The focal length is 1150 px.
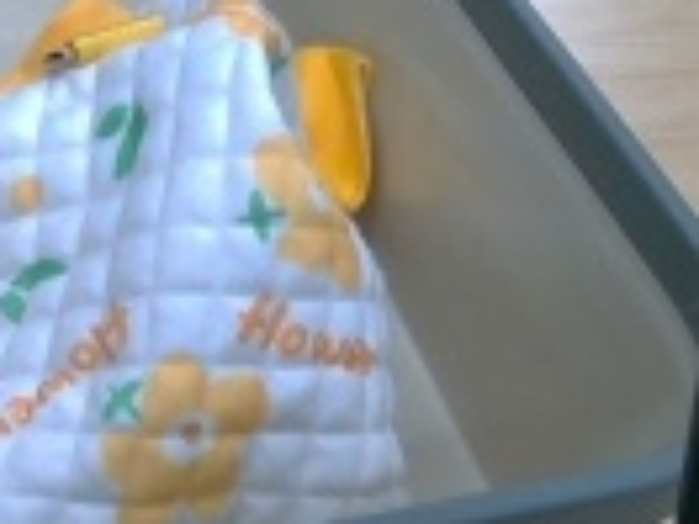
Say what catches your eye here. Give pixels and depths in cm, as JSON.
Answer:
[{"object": "bin", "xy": [585, 203], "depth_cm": 22.4}]

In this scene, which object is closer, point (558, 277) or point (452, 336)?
point (558, 277)

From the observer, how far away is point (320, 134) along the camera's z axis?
0.961 feet

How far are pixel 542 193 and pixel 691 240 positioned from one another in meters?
0.040

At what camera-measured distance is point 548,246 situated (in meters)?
0.234

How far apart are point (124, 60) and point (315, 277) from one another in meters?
0.056

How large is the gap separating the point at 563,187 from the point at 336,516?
0.251ft

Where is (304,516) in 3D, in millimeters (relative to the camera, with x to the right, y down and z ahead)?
(-8, 44, 199)

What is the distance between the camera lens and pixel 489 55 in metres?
0.248

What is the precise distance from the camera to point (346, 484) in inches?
7.93

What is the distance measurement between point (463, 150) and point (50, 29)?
10.1 cm

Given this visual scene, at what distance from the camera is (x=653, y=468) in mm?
165

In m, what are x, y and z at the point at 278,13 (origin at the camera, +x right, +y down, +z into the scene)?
(-0.022, -0.073, 0.344)

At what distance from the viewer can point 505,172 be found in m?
0.246

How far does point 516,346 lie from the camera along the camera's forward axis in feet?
0.811

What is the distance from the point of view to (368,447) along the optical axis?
20.3cm
